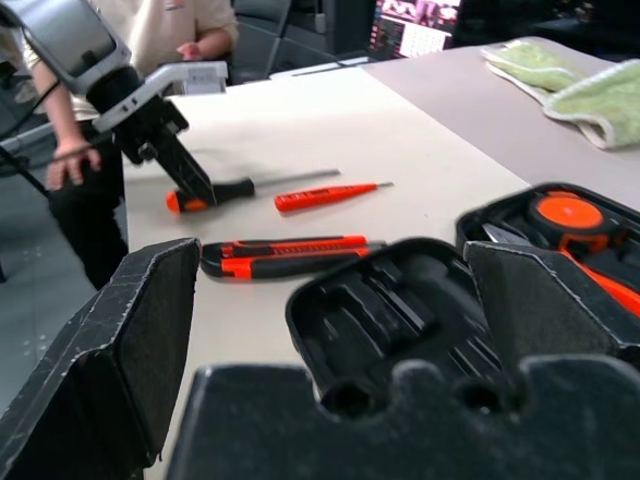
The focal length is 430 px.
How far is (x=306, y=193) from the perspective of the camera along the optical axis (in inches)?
15.57

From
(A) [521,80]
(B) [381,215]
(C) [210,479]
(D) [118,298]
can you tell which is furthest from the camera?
(A) [521,80]

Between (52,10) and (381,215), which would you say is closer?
(52,10)

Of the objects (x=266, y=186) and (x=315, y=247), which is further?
(x=266, y=186)

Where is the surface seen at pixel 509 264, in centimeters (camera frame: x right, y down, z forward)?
(3.7, 0.5, 8.6)

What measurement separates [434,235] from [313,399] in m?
0.325

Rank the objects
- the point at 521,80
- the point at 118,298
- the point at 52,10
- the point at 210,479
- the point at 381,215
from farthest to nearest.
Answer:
the point at 521,80 > the point at 381,215 > the point at 52,10 > the point at 118,298 > the point at 210,479

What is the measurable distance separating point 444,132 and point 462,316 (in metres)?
0.297

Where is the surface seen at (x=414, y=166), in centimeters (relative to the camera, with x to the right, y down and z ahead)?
(9.8, -7.6, 44.5)

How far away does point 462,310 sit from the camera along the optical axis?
0.278 m

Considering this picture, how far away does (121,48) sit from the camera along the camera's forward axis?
1.043 feet

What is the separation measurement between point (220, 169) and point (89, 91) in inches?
6.46

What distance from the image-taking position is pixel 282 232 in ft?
1.211

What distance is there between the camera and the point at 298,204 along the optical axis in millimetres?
390

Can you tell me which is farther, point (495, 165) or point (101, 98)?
point (495, 165)

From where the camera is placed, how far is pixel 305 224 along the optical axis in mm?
377

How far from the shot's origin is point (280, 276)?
0.320m

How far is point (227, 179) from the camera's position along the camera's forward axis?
0.444 meters

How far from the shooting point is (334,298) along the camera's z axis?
0.291 m

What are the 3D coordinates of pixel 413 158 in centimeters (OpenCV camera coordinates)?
(9.9, -8.7, 45.8)

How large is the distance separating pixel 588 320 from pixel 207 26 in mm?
1087

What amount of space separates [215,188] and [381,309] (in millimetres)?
203

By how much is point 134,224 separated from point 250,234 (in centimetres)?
11.4
